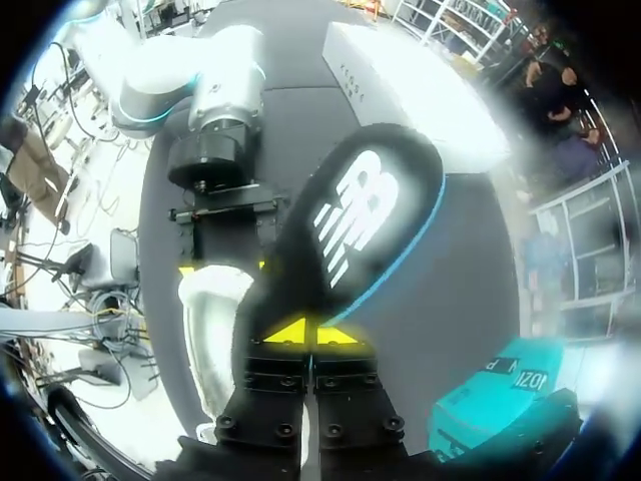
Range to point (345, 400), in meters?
0.060 meters
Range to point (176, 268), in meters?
0.235 meters
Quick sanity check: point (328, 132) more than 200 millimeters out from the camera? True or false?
True
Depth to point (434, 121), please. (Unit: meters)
0.220 meters
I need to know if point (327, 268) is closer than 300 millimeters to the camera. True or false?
True
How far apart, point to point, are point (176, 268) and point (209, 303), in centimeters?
12.8 centimeters
